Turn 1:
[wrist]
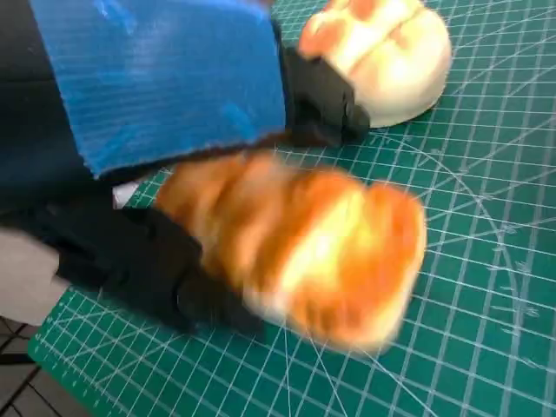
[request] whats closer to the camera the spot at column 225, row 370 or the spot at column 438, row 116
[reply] spot at column 225, row 370
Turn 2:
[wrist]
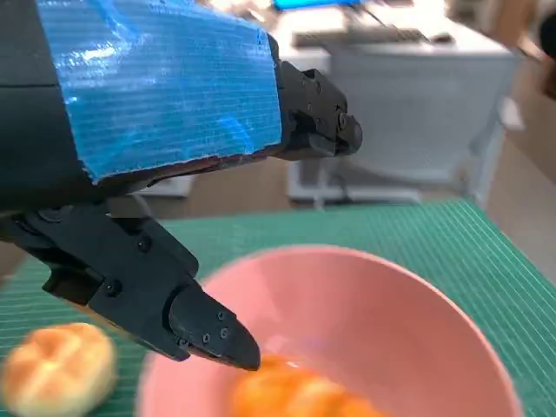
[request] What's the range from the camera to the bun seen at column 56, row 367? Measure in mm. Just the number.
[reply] 250
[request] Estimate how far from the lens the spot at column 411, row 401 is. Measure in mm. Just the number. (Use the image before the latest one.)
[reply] 110
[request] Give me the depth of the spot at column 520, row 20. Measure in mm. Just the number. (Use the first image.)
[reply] 179
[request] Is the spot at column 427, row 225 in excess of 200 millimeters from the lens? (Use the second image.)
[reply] yes
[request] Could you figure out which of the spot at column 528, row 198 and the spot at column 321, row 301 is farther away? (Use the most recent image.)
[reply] spot at column 528, row 198
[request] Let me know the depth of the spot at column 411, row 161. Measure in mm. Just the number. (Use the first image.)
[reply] 157
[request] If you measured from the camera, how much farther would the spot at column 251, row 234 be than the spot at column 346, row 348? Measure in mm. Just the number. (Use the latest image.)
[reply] 162
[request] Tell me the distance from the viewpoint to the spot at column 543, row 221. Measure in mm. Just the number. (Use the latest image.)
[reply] 1408
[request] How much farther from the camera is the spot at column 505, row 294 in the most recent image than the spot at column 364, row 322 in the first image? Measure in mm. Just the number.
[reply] 244
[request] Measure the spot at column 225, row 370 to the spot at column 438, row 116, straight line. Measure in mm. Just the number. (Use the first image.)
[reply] 152
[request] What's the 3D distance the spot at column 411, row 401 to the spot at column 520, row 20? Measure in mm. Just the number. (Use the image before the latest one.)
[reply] 196
